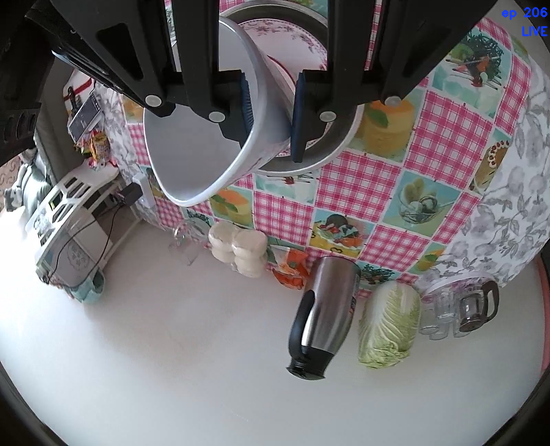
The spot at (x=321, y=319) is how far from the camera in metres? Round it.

0.37

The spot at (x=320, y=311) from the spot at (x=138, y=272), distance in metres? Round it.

0.64

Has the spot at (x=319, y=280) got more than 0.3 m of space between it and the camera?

Yes

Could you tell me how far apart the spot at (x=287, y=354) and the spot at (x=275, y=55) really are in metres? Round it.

0.63

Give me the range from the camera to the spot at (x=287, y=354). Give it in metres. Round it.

0.46

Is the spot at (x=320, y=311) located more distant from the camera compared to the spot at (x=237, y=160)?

Yes

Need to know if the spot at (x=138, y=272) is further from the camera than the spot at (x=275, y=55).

Yes

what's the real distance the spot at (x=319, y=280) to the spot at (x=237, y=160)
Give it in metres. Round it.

0.41

